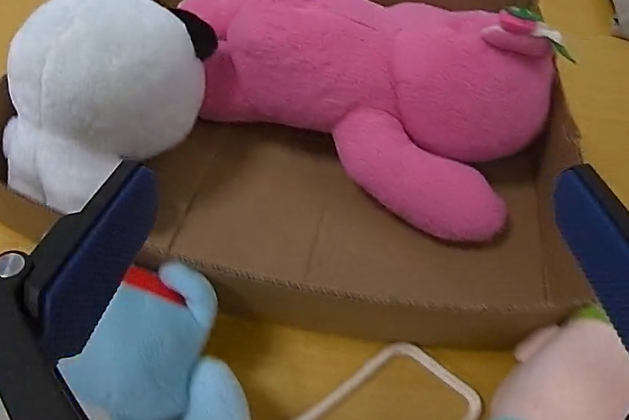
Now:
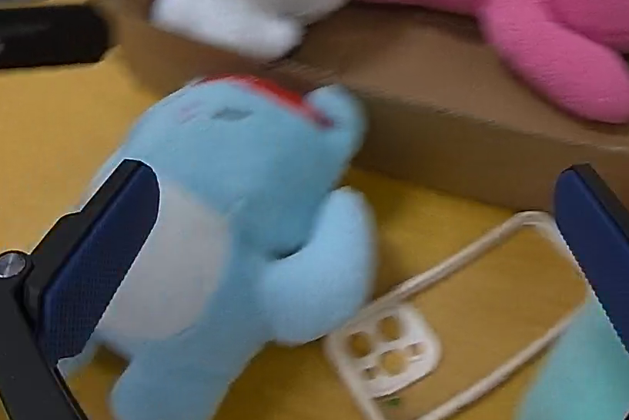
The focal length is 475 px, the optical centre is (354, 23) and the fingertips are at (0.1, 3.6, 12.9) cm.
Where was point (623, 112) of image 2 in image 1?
[488, 231]
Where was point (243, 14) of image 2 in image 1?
[85, 167]
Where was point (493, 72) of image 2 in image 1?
[350, 194]
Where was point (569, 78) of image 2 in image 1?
[427, 207]
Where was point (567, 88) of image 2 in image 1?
[426, 215]
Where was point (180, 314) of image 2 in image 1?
out of view
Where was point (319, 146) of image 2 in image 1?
[177, 328]
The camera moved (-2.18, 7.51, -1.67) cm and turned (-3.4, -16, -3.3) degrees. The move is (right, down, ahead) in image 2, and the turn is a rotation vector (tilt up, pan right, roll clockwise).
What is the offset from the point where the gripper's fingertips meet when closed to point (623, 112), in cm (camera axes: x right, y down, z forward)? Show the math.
Same point in image 1: (488, 231)
Lens distortion: too large to triangulate
Depth: about 29.1 cm
Right of the camera: about 18.9 cm
Down from the camera: about 6.3 cm
From the fingertips = (right, down, depth) - fingertips = (18.9, 6.3, 29.1) - (0.1, 3.6, 12.9) = (18.8, 2.7, 16.2) cm
Between the fingers? no
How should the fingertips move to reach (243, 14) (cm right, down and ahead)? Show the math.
Same point in image 1: (85, 167)
Lens distortion: too large to triangulate
Depth: about 33.4 cm
Right of the camera = (x - centre x) * depth / focal length = (243 - 354) * 33.4 / 475 = -7.8 cm
Down from the camera = (y - centre y) * depth / focal length = (14 - 23) * 33.4 / 475 = -0.6 cm
From the fingertips = (right, down, depth) - fingertips = (-7.8, -0.6, 33.4) - (0.1, 3.6, 12.9) = (-7.9, -4.2, 20.5) cm
Between the fingers? no
